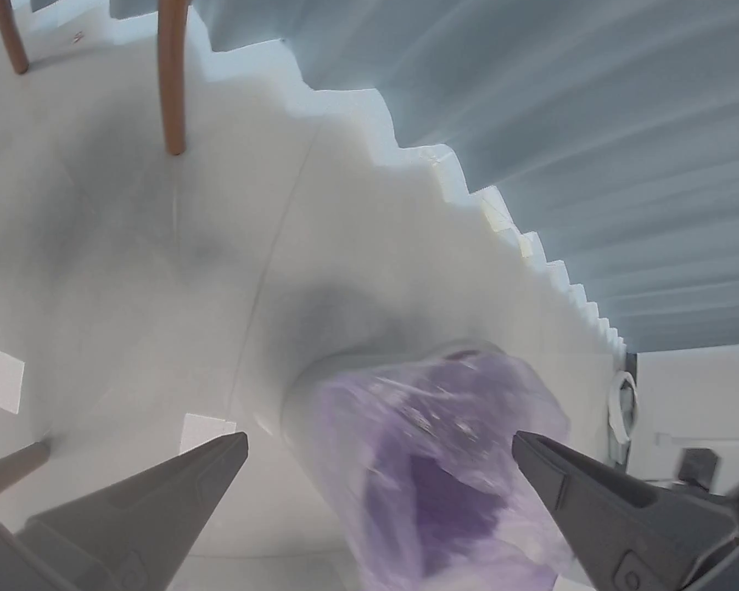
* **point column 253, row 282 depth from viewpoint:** 37.4 cm
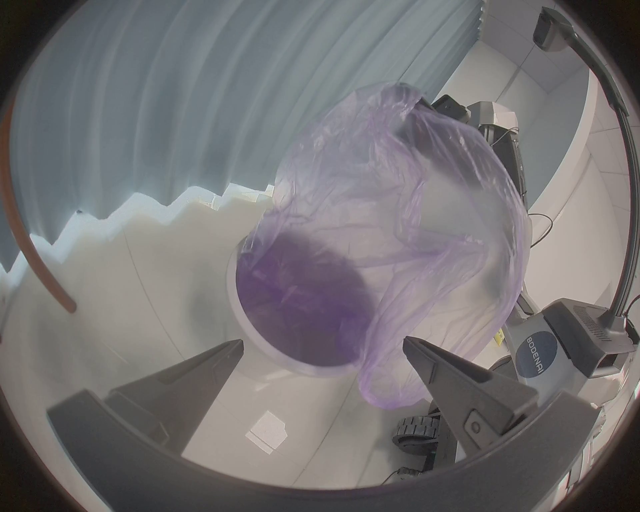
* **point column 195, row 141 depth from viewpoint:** 39.6 cm
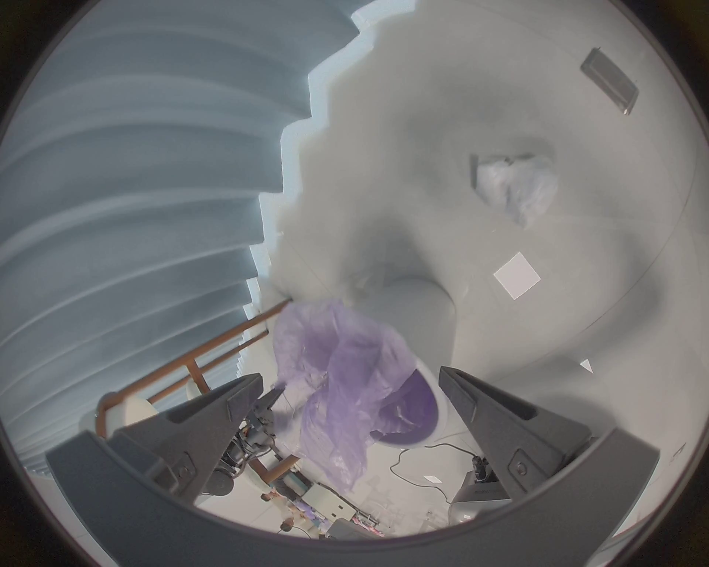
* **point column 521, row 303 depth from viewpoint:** 27.1 cm
